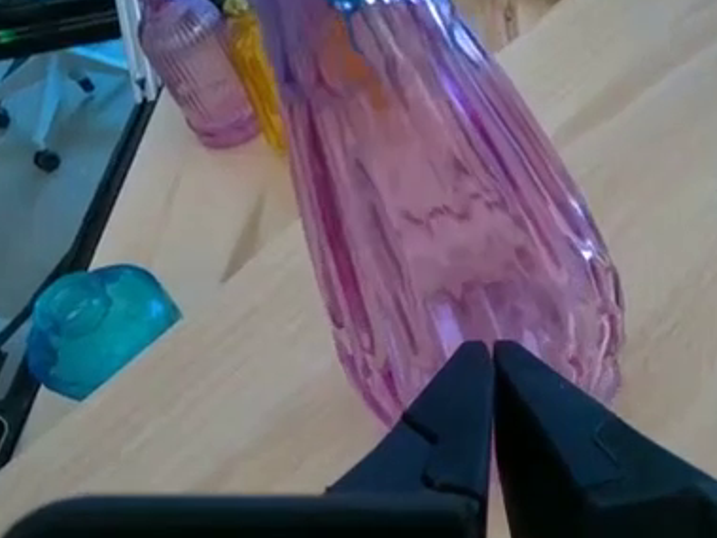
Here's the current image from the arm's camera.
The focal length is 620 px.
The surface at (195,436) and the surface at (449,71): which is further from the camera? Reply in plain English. It would be the surface at (195,436).
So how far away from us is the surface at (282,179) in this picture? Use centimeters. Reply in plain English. I'd estimate 45.3 centimeters.
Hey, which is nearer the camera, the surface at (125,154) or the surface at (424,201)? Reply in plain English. Looks like the surface at (424,201).
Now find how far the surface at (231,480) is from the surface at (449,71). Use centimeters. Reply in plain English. roughly 12.2 centimeters
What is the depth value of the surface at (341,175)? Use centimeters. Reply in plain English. Maybe 12.3 centimeters.
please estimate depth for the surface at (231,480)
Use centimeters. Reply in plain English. I'd estimate 17.3 centimeters.
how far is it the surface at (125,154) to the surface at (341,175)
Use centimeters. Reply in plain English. Best guess: 44.9 centimeters.
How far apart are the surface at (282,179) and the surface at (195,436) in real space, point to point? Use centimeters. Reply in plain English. It's about 29.2 centimeters.
